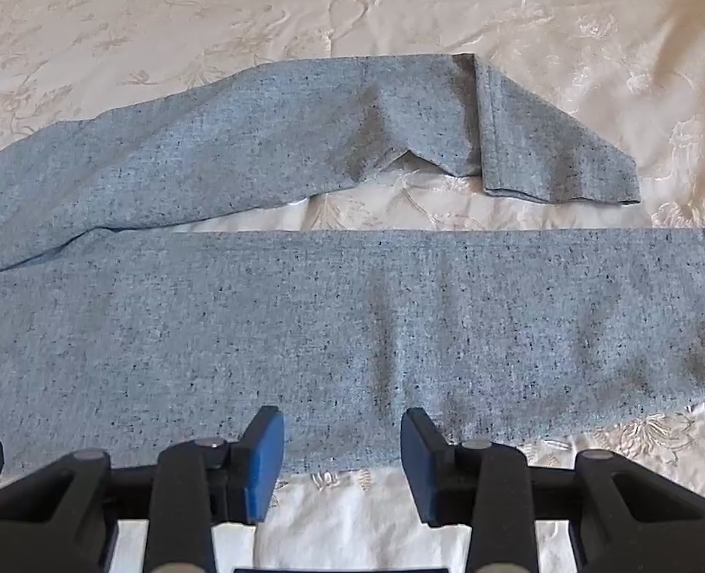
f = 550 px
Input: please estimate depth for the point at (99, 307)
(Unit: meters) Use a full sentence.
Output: The point at (99, 307) sits 0.411 m from the camera.
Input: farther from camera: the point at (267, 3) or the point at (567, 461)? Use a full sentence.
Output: Checking the point at (267, 3) against the point at (567, 461), the farther from the camera turns out to be the point at (267, 3).
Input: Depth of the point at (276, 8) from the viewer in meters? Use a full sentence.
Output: The range from the camera to the point at (276, 8) is 0.668 m.
